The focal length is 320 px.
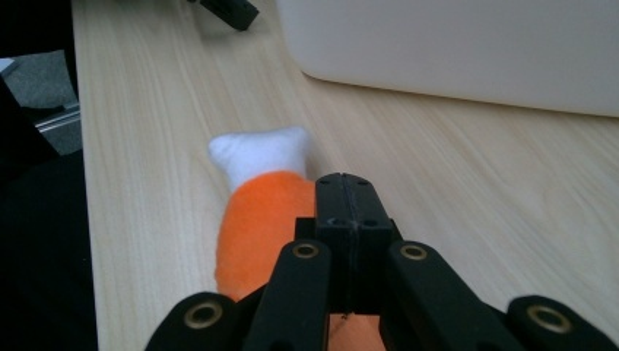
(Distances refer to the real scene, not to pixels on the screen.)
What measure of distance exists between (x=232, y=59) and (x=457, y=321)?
0.787 ft

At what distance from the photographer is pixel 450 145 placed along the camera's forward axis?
19.3cm

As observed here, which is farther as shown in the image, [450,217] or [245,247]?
[450,217]

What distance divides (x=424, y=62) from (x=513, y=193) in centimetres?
8.9

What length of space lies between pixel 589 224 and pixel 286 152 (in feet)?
0.528

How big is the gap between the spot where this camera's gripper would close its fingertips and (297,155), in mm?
54

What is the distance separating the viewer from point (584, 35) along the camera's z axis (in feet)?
0.490

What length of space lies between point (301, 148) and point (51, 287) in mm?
245

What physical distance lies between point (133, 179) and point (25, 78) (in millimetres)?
1430

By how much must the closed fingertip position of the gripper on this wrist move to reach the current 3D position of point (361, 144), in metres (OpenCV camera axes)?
(0.024, -0.026, 0.086)

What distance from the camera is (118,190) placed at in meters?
0.197

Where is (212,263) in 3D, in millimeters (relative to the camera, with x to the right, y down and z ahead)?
(-52, 48, 170)

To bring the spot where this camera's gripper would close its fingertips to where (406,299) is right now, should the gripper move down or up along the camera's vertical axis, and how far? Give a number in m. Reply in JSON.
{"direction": "down", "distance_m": 0.017}

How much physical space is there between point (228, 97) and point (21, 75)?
1463 millimetres

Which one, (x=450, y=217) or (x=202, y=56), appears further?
(x=202, y=56)

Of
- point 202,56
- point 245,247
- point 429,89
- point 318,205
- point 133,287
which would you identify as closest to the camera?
point 318,205

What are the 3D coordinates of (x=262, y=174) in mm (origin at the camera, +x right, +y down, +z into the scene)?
(-22, 0, 149)

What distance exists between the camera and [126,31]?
0.898 feet

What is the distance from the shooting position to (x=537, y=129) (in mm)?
193

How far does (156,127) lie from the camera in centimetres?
21.9

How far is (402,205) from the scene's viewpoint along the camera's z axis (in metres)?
0.177

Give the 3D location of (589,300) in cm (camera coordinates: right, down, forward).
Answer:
(13.0, 5.8, 14.7)

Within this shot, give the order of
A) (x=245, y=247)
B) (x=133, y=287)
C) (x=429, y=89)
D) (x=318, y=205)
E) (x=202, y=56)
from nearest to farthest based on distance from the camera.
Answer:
(x=318, y=205) → (x=245, y=247) → (x=133, y=287) → (x=429, y=89) → (x=202, y=56)

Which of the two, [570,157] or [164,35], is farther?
[164,35]

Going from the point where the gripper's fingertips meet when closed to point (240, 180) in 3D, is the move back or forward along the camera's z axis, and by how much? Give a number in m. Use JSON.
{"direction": "forward", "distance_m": 0.041}

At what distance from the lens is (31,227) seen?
0.265 metres

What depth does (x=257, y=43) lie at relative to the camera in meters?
0.252
